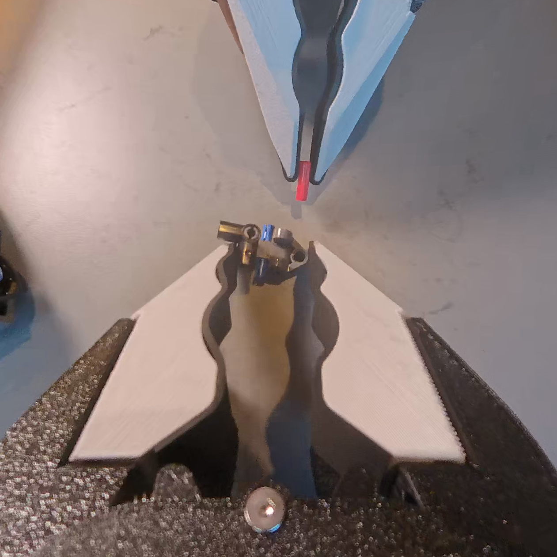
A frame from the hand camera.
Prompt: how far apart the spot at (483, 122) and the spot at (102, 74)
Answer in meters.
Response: 0.191

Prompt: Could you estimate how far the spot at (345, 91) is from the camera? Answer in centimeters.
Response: 13.0

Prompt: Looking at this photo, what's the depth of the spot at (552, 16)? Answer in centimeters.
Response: 19.0

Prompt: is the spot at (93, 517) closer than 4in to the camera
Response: yes

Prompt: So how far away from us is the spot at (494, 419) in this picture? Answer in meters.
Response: 0.070

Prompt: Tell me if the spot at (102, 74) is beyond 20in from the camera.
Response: no

